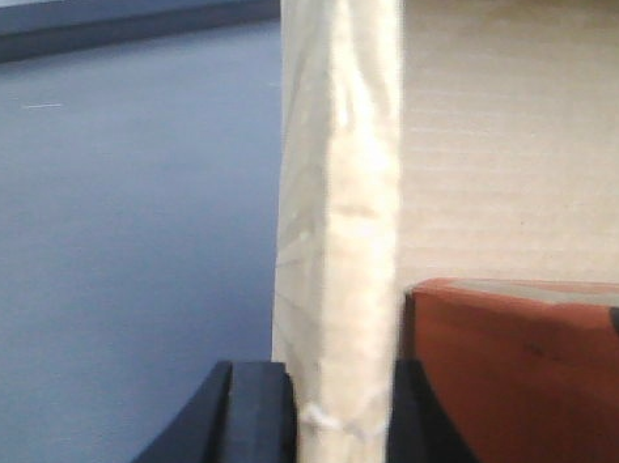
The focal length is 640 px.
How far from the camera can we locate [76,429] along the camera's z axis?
0.484 meters

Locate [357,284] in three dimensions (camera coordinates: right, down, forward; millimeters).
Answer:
(6, 7, 84)

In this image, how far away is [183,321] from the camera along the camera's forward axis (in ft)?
1.849

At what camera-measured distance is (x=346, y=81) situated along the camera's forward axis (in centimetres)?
8.5

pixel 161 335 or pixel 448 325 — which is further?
pixel 161 335

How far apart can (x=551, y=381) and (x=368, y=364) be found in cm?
5.1

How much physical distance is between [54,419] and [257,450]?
445mm

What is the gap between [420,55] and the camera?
271mm

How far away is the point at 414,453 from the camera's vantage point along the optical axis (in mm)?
90

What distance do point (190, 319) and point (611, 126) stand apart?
1.283ft

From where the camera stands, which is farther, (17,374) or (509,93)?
(17,374)

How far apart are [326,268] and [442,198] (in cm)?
19.2

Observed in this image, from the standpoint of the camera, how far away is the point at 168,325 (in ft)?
1.833

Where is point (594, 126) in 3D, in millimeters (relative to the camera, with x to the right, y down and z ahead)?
(115, -43, 265)

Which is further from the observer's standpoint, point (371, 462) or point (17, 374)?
point (17, 374)

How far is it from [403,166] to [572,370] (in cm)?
18.2

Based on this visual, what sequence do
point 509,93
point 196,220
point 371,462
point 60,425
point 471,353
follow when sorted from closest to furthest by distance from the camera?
1. point 371,462
2. point 471,353
3. point 509,93
4. point 60,425
5. point 196,220

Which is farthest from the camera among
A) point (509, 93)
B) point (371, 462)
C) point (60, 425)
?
point (60, 425)

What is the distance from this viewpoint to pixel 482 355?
14.4cm

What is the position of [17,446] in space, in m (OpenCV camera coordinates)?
(-0.205, 0.151, 0.464)

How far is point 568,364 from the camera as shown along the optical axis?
0.374ft

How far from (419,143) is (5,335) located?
39.1 cm

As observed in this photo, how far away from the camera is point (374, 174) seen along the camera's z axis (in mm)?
84
